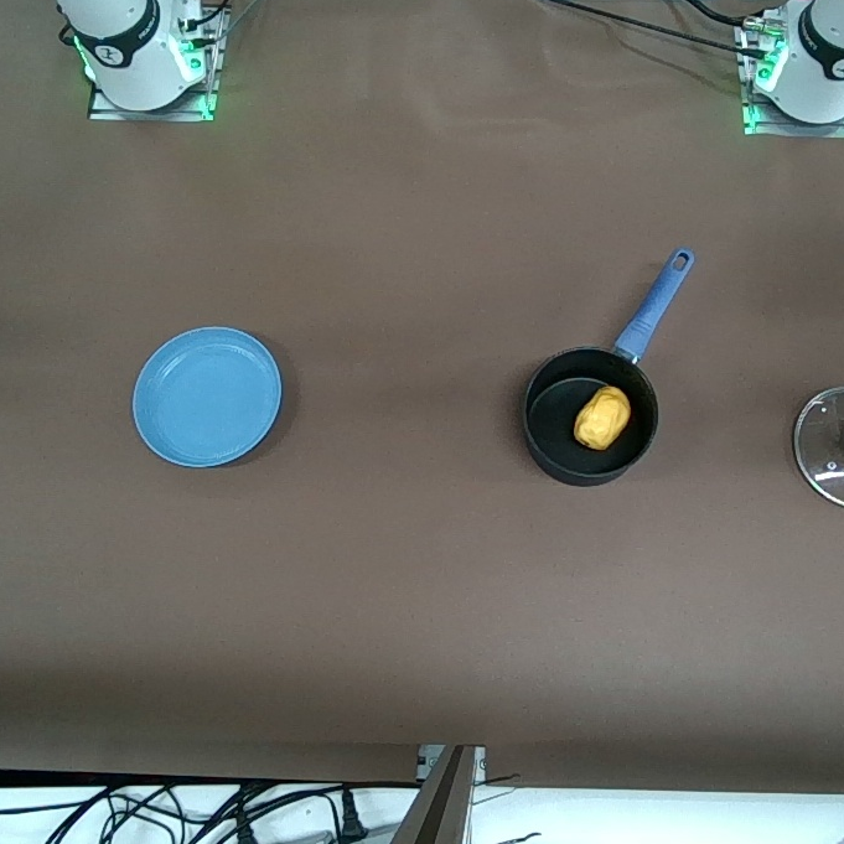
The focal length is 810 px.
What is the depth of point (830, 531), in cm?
105.1
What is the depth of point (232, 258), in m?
1.18
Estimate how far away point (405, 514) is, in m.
1.06
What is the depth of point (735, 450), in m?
1.08
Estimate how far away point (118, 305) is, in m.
1.16
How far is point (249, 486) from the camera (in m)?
1.07
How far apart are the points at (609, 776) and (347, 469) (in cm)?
49.7
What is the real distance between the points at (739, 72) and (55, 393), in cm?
113.4
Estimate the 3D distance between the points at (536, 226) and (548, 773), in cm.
73.7
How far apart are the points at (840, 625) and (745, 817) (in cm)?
25.9
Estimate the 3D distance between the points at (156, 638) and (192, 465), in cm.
22.1
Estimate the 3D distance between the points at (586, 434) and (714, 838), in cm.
49.7
